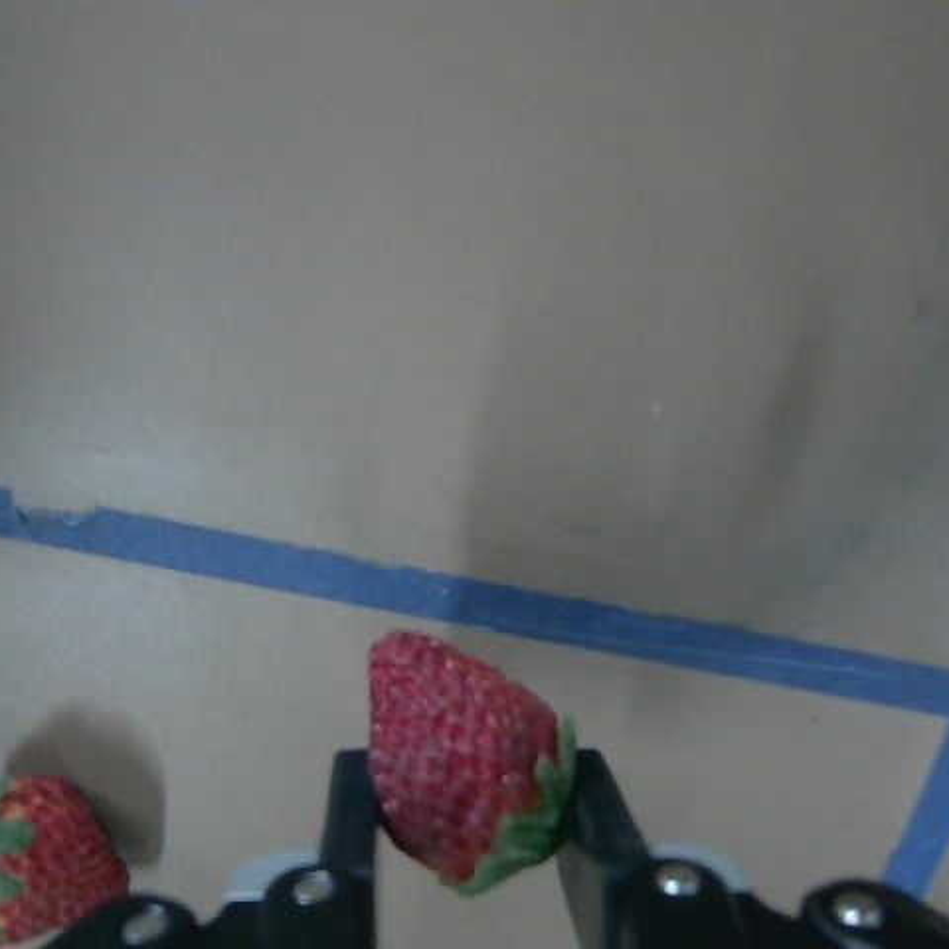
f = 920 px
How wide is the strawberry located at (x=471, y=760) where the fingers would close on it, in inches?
Best guess: 1.2in.

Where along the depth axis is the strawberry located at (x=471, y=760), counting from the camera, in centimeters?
Depth: 13.0cm.

